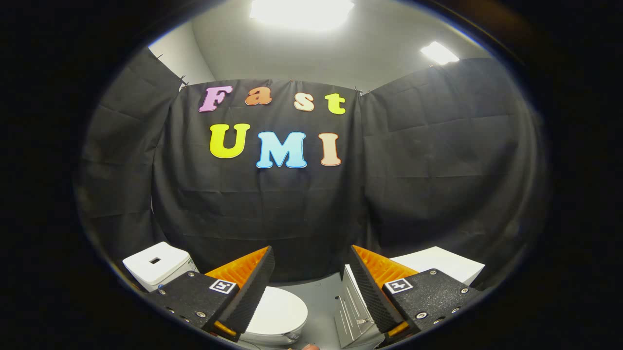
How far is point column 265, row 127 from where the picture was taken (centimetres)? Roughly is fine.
Approximately 113 centimetres.

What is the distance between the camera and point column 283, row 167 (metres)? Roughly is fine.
Approximately 1.11 metres.

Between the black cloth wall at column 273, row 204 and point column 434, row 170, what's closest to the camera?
Point column 434, row 170.

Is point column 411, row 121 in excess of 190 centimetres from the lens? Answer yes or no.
No.

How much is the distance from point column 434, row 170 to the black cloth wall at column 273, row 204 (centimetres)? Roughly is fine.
Approximately 104 centimetres.

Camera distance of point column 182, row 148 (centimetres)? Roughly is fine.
Approximately 90 centimetres.

